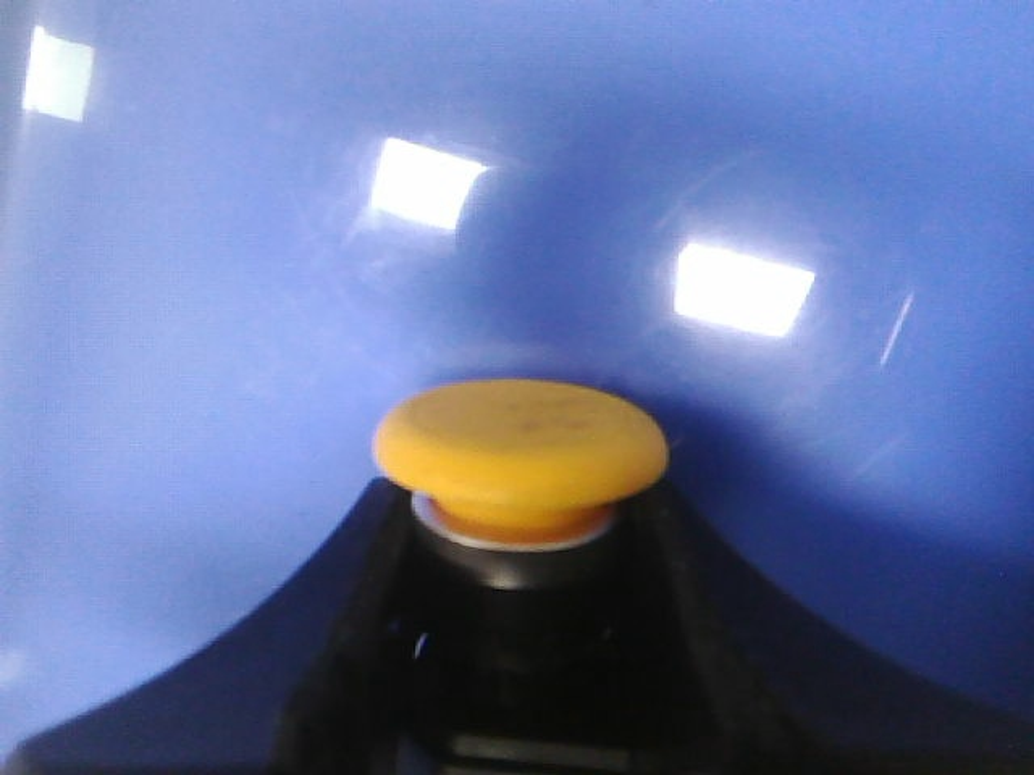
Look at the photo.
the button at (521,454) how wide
3.9 cm.

